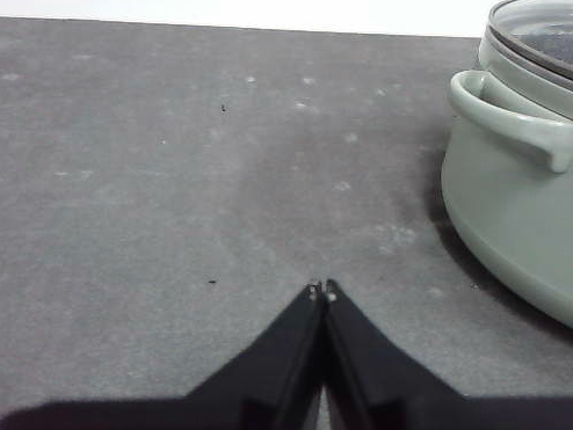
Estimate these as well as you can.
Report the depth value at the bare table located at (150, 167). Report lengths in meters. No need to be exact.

~0.42 meters

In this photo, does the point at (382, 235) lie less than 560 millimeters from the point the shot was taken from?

Yes

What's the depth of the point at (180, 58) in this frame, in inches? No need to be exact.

~25 inches

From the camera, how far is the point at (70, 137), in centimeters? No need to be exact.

~45 centimeters

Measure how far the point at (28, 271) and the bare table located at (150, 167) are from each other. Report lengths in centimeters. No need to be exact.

~13 centimeters

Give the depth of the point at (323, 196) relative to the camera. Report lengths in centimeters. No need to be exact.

~40 centimeters

